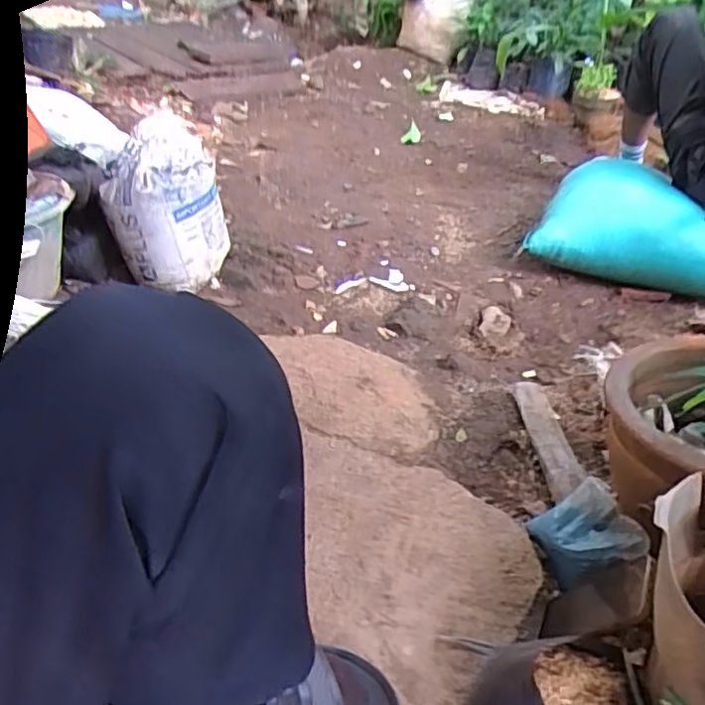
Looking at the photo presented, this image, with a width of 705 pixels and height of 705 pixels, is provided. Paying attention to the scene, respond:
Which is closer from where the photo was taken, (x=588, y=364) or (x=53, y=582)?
(x=53, y=582)

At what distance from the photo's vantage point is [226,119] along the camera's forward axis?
2.073 m

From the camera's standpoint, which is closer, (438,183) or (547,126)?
(438,183)

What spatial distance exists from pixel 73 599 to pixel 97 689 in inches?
2.53

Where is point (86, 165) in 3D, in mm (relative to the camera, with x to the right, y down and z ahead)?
(-498, -351, 1169)

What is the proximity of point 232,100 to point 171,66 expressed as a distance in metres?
0.364

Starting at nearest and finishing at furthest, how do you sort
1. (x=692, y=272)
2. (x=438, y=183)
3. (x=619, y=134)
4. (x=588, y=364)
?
1. (x=588, y=364)
2. (x=692, y=272)
3. (x=438, y=183)
4. (x=619, y=134)

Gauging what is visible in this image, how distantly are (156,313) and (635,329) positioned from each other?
51.96 inches

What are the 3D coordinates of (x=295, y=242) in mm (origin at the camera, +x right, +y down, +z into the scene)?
(-142, -273, 1549)

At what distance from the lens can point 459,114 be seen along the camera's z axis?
2283 millimetres

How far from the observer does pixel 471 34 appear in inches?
94.78

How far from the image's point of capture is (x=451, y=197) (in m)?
1.838

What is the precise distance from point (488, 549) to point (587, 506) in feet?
0.499

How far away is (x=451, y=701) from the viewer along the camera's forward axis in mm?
650

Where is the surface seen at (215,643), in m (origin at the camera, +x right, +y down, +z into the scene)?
(-0.084, 0.179, 0.383)

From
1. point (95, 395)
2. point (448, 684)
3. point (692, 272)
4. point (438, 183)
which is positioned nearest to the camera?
point (95, 395)

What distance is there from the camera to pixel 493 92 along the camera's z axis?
94.43 inches

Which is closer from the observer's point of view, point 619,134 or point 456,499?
point 456,499

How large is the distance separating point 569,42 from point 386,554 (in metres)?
2.208

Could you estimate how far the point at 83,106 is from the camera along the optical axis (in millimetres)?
1648

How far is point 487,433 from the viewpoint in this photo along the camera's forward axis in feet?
3.444

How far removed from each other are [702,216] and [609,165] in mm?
328

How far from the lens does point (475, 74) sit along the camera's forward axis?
241.8 centimetres
